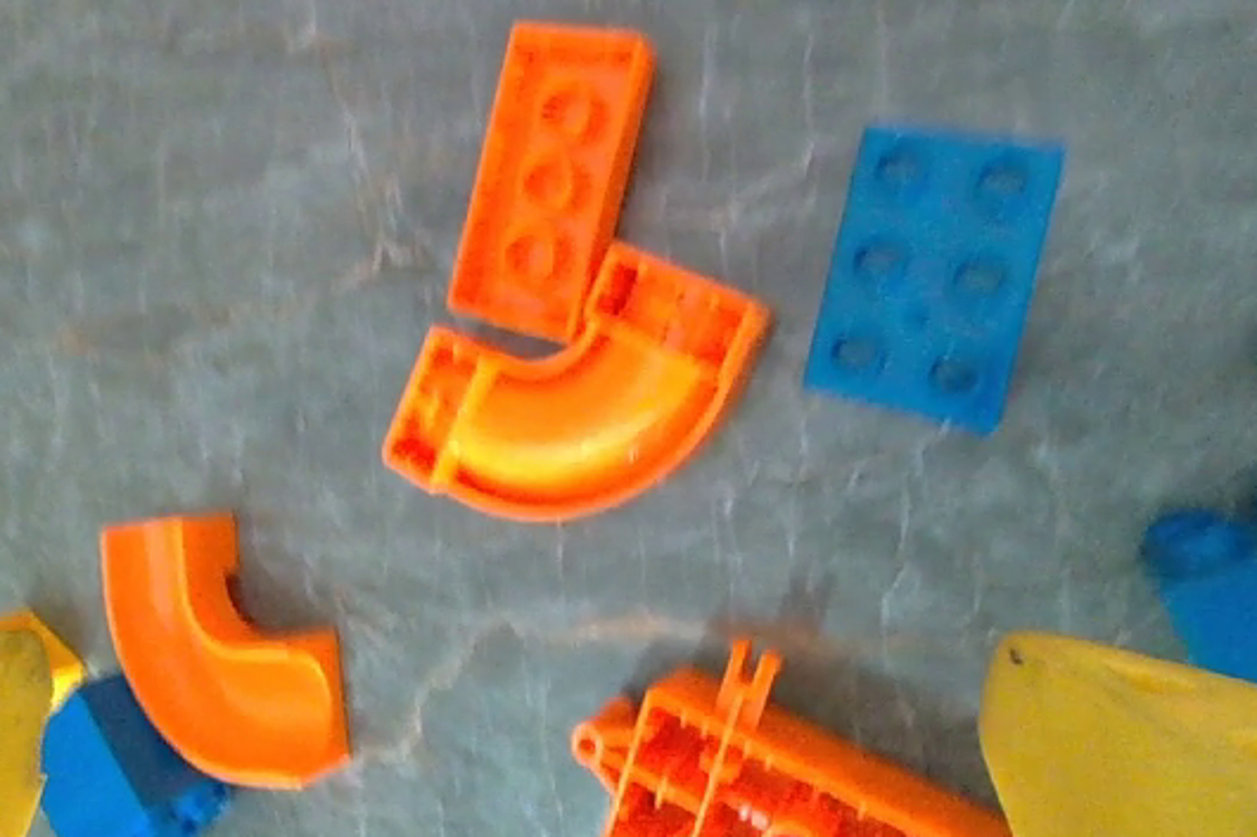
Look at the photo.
Q: Starting at the orange ladder brick at <814, 812> in the picture, would you move down or up to reach the curved orange brick at <577, 397>?
a) up b) down
A: a
Q: Considering only width, is the flat orange brick at <553, 183> narrow enough to pass between fingers opened to 80mm?
a) No b) Yes
A: b
Q: The flat orange brick at <553, 183> stays put; if you carried the blue plate at <933, 273> there, would you move it right or left across the image?
a) right b) left
A: b
Q: Quick one: in the image, is the flat orange brick at <553, 183> down or up from the curved orange brick at <577, 397>?
a) up b) down
A: a
Q: To reach the blue plate at <933, 273>, does the curved orange brick at <577, 397> need to go left or right, judging by the image?
a) right b) left
A: a
